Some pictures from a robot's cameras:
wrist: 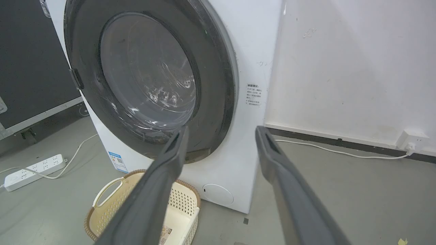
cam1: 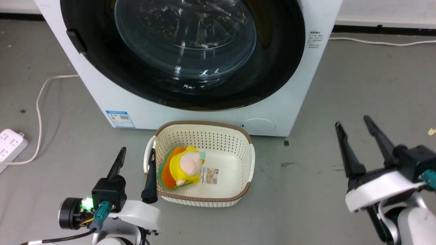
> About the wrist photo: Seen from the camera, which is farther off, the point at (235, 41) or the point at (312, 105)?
point at (312, 105)
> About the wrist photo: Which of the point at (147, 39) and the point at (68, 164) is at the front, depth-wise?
point at (147, 39)
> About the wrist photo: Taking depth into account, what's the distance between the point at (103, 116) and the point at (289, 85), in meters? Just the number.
0.789
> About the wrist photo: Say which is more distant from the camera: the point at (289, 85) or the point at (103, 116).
point at (289, 85)
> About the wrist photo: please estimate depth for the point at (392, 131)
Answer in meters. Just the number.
0.760
